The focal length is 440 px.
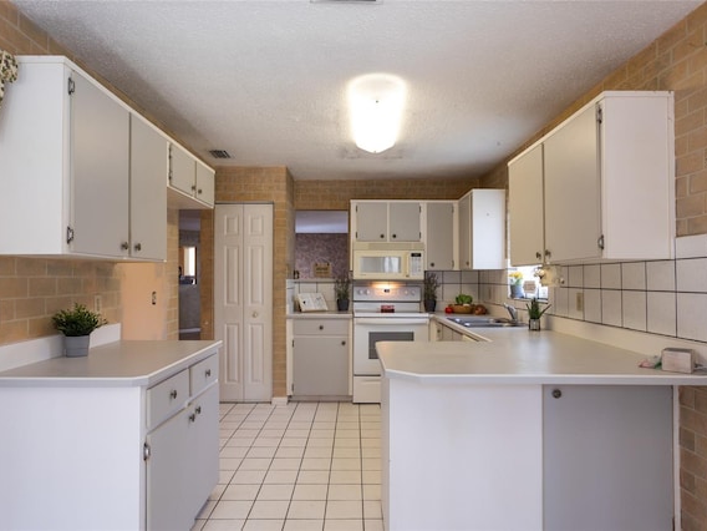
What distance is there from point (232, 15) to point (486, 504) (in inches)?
91.2

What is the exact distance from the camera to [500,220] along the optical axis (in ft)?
13.3

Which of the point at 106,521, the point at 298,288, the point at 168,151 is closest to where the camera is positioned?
the point at 106,521

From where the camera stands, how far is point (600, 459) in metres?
1.79

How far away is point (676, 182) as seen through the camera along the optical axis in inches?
74.2

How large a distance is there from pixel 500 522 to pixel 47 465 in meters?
1.80

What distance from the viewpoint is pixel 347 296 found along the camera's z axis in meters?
4.87

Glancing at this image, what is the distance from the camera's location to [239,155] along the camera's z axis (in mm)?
3941

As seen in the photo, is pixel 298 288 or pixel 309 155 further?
pixel 298 288

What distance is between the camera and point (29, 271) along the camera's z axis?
192cm

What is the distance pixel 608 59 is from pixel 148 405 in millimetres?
2659

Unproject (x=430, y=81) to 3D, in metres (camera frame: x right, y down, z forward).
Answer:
(0.43, -1.03, 2.45)

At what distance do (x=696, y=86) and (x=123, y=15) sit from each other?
7.86 feet

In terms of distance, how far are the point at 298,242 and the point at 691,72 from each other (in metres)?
7.89

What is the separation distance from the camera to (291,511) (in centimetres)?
238

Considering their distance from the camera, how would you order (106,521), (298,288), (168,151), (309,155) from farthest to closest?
(298,288)
(309,155)
(168,151)
(106,521)

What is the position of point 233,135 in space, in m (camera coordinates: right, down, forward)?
(-0.92, -1.00, 3.38)

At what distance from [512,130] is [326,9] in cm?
195

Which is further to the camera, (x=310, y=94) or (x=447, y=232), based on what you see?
(x=447, y=232)

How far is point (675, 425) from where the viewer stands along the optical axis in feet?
6.08

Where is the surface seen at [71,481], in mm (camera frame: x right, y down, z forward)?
(-1049, 804, 1640)

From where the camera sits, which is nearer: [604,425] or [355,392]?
[604,425]

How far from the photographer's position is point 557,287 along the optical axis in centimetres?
298
